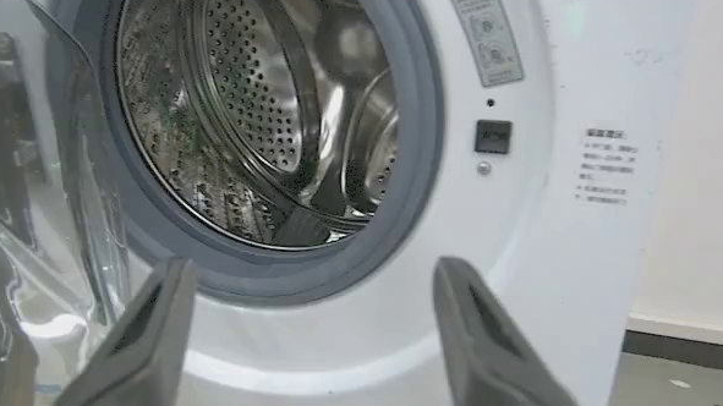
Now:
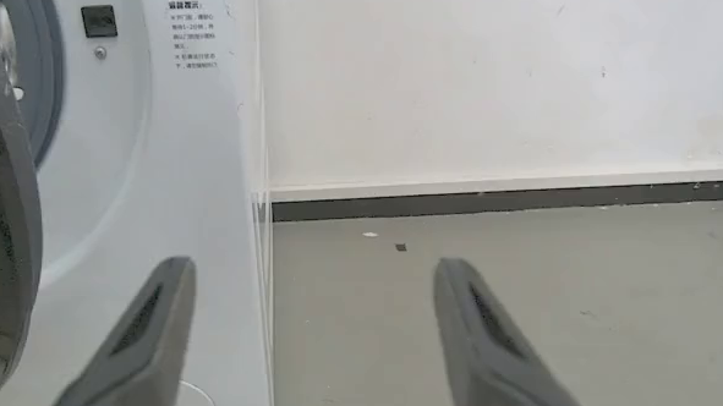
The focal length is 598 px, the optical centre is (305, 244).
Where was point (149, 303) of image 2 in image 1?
on the gripper
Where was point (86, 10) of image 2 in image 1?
[481, 123]
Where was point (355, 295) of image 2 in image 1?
out of view
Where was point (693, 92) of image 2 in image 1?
out of view
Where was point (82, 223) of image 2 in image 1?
[408, 333]
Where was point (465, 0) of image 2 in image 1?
out of view
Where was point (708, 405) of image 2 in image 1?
out of view
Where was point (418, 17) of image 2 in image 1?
out of view
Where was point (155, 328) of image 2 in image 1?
on the gripper
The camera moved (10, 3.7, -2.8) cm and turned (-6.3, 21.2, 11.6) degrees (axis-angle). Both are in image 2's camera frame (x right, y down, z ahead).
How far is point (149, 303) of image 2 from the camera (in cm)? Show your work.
In image 1: it moves with the camera, so can't triangulate
Depth by eye ≈ 10.0 cm
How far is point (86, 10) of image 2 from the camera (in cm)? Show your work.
In image 1: (481, 123)
Lens distortion: small
Without the rotation = (481, 123) rotated by (6.3, -21.2, -11.6) degrees = (223, 46)
Shift in x = 223 - 86 = 137 px
Pixels from centre = 223 - 305 = -82 px
Depth = (focal length * move right - pixels from centre * move ahead) / shift = (598 * 10 - (-82) * (-2.8)) / 137 = (5980 - 229.6) / 137 = 5750.4 / 137 = 42.0 cm
